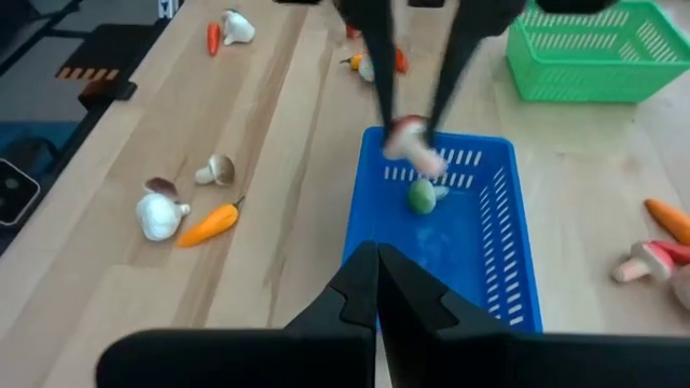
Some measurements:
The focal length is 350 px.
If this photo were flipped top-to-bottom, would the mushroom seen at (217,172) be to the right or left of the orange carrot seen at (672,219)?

left

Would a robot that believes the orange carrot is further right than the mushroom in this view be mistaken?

no

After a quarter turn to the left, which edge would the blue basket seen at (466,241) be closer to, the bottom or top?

top

